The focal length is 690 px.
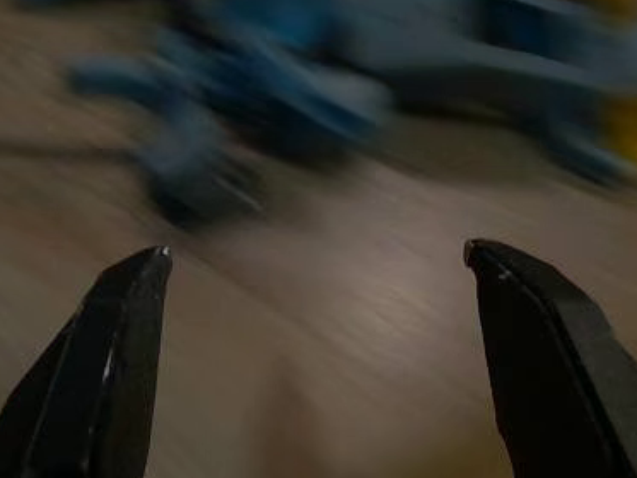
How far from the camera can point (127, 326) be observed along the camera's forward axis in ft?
0.274

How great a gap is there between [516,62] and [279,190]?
0.330ft

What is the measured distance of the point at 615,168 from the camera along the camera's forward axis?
0.241 meters

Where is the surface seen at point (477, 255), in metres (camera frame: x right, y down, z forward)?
(0.025, 0.002, 0.112)

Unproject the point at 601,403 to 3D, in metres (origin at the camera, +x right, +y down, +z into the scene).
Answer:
(0.028, 0.016, 0.074)

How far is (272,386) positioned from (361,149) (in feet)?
0.298

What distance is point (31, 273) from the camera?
0.494 ft

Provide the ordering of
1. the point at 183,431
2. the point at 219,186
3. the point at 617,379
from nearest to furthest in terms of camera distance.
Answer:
the point at 617,379 < the point at 183,431 < the point at 219,186

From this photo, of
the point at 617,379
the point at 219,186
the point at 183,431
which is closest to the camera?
the point at 617,379

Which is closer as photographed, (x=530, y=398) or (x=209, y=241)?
(x=530, y=398)

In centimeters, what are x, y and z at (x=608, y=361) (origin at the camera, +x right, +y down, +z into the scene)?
(3.1, 1.3, 7.9)

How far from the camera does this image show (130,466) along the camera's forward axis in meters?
0.083

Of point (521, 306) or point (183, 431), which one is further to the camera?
point (183, 431)

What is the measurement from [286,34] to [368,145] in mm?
47

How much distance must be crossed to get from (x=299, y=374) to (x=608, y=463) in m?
0.084

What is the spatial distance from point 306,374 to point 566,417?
0.076 meters

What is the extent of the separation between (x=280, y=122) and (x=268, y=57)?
2.1cm

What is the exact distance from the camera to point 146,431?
101 millimetres

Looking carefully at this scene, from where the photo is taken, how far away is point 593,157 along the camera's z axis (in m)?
0.241

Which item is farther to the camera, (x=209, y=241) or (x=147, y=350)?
(x=209, y=241)

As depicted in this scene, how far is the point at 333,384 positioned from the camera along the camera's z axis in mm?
149

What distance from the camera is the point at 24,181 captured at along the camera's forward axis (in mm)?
171

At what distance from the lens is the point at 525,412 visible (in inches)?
3.52
